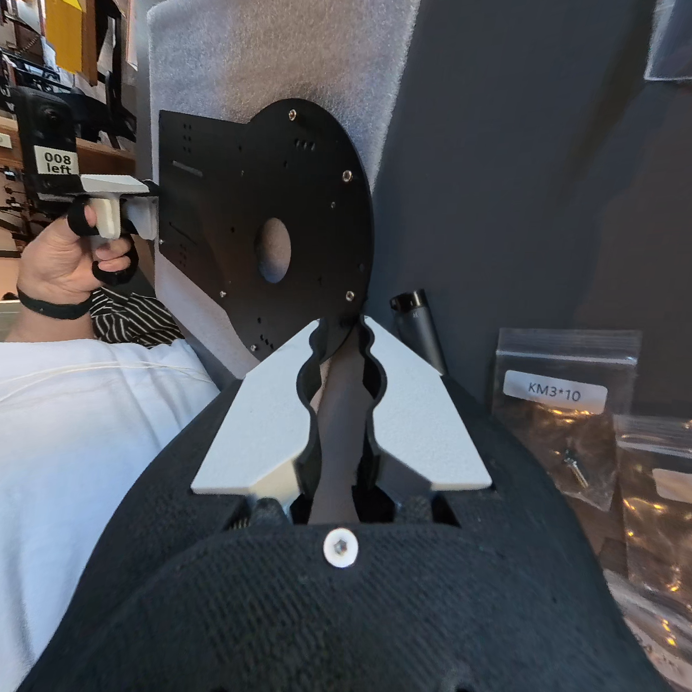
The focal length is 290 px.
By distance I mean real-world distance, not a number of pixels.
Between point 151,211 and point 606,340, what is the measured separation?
0.40 meters

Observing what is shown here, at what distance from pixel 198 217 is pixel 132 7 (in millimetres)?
1386

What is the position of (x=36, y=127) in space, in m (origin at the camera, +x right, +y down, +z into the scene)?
(-0.322, -0.228, 0.302)

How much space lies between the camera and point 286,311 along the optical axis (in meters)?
0.19

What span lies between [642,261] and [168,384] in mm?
360

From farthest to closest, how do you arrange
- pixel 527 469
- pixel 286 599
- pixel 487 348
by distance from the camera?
pixel 487 348, pixel 527 469, pixel 286 599

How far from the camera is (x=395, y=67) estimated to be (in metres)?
0.13

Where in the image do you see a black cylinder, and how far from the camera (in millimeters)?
[419, 329], 128 millimeters

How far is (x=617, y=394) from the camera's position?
0.10m

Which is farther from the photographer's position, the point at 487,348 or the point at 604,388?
the point at 487,348

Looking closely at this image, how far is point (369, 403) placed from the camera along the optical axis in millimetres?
169

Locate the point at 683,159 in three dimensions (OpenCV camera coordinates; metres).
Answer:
(0.093, -0.051, 0.079)

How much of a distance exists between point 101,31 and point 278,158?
2.27 m

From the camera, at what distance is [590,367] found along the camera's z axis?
10.0 centimetres

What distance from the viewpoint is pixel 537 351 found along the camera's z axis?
109mm

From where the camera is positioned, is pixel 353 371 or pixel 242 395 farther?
pixel 353 371

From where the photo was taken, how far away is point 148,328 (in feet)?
4.80

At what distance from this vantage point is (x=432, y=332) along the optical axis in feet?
0.42
